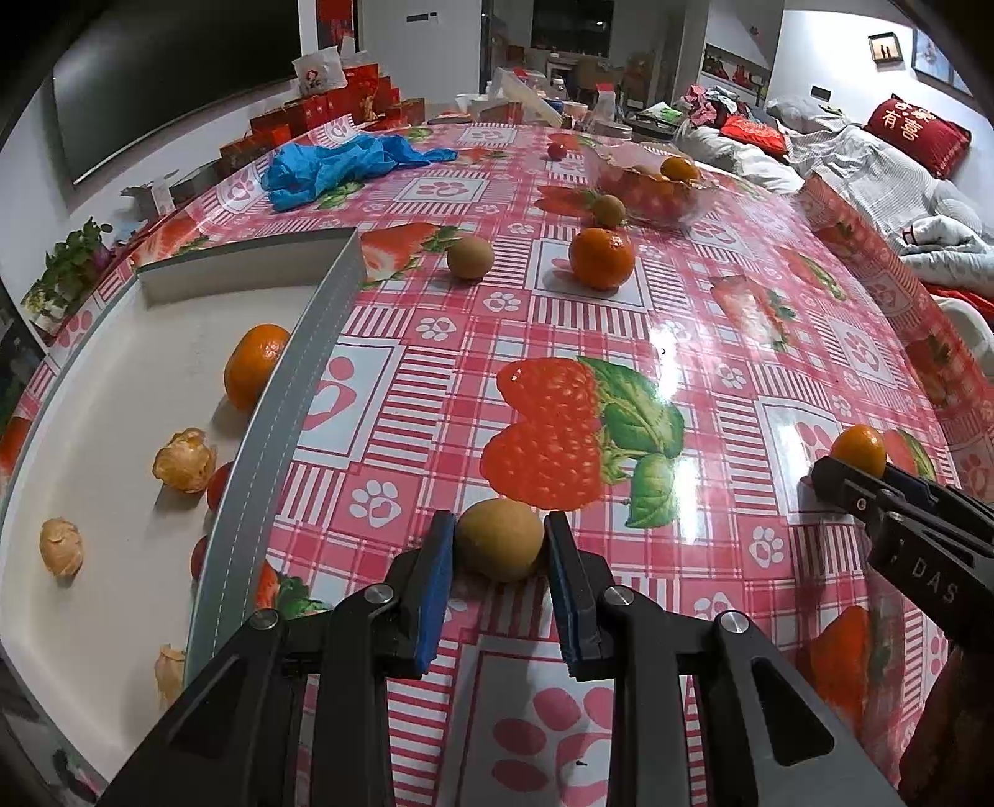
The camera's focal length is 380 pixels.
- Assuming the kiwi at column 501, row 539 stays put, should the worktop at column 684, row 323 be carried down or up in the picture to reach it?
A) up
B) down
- B
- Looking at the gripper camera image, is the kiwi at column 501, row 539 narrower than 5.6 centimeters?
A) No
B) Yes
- B
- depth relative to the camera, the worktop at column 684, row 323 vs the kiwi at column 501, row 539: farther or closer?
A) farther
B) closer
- A
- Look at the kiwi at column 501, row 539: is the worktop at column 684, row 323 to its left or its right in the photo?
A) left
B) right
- B
